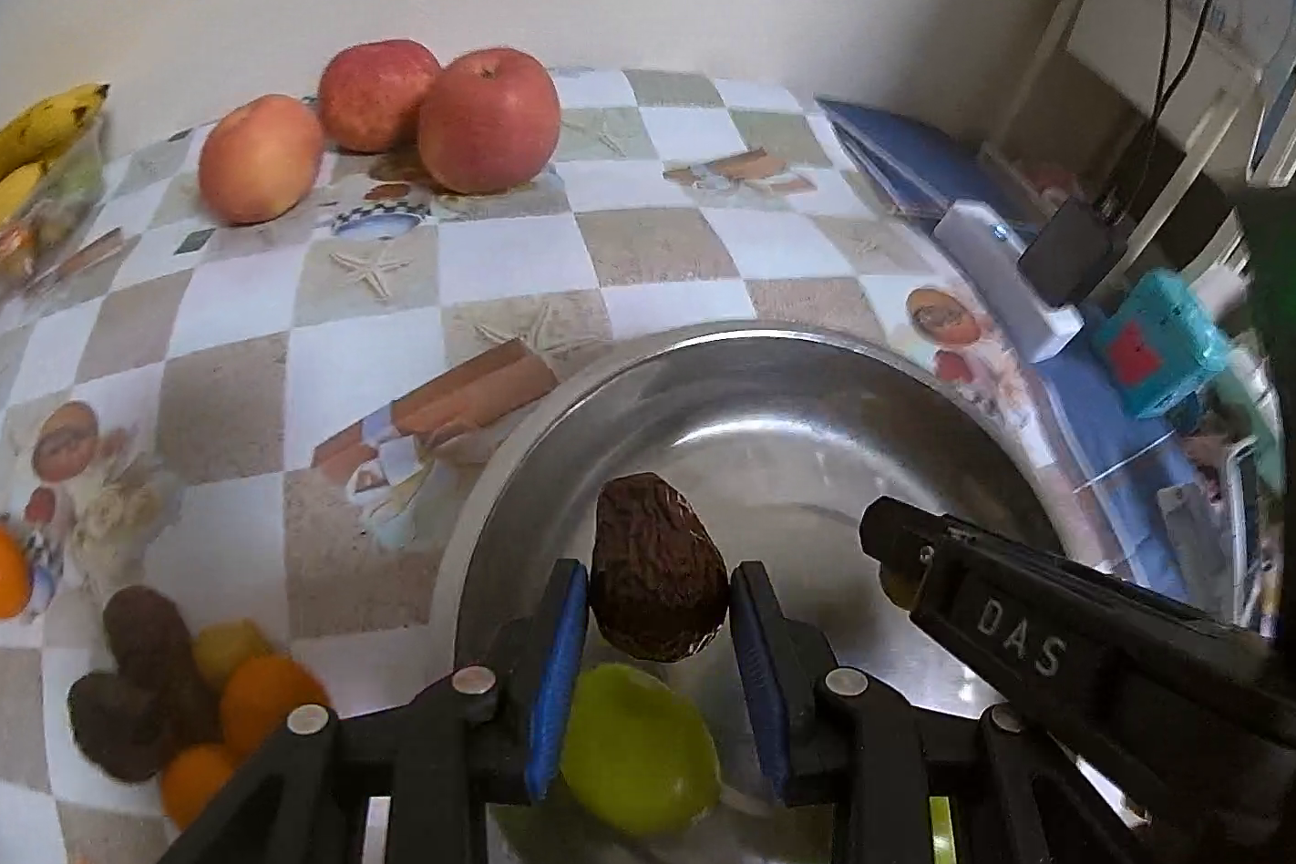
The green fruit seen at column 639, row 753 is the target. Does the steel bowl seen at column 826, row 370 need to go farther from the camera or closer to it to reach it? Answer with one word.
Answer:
Closer
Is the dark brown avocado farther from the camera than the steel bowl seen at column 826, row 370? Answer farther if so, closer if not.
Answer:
Closer
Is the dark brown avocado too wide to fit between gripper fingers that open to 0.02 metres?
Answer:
Yes
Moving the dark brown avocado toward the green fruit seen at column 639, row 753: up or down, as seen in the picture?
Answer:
Down
